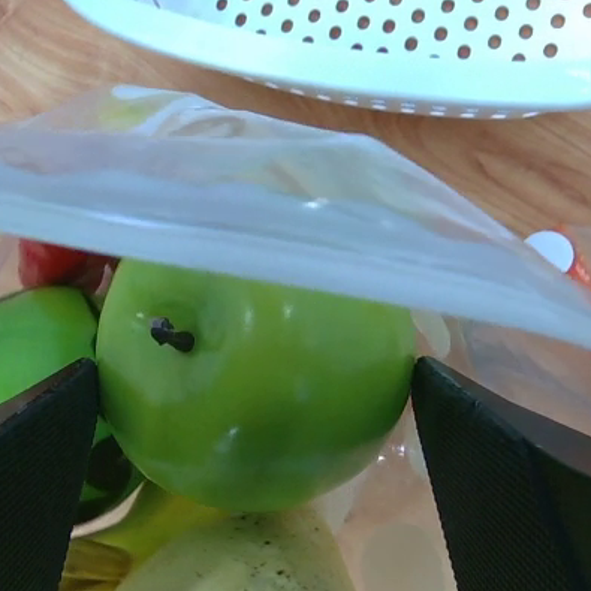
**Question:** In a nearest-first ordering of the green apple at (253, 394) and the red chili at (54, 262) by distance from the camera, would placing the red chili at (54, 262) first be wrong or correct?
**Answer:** wrong

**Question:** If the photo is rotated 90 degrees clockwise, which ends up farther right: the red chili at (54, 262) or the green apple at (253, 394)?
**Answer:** the red chili

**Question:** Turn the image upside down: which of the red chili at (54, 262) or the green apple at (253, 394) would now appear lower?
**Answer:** the red chili

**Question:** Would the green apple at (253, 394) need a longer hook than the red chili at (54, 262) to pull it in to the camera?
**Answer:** no

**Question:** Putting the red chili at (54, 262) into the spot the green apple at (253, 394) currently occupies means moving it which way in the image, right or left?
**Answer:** right

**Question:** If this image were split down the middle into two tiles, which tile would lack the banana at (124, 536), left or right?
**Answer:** right

